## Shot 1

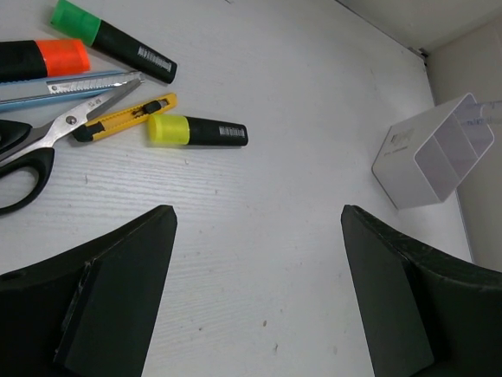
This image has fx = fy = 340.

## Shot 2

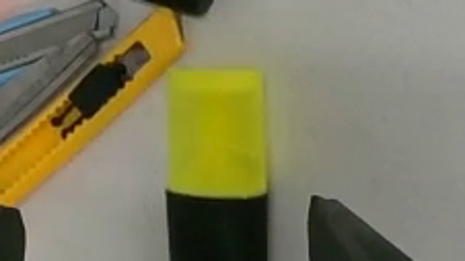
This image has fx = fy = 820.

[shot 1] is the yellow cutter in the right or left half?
Left.
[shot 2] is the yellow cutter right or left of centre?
Left.
